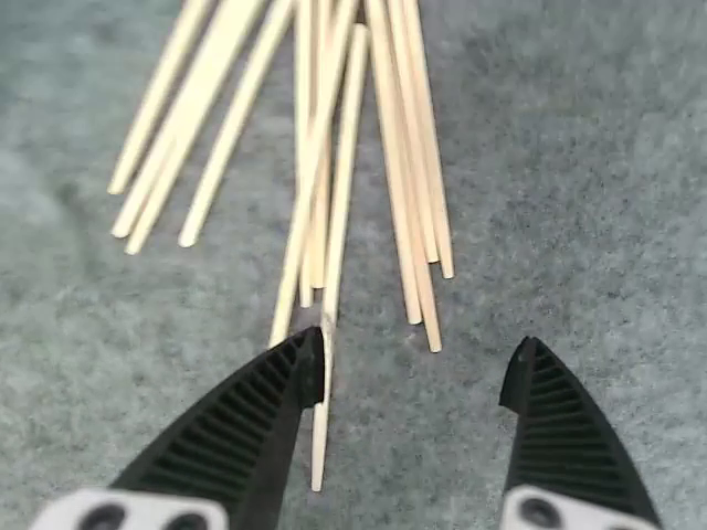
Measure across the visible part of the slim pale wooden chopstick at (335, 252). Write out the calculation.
Real span: about 19.7 cm
Opposite edges: (311, 488), (360, 24)
Span in pixels = sqrt((360 - 311)^2 + (488 - 24)^2) = 467 px
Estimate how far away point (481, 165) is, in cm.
19.9
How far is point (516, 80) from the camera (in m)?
0.19
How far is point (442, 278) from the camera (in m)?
0.21
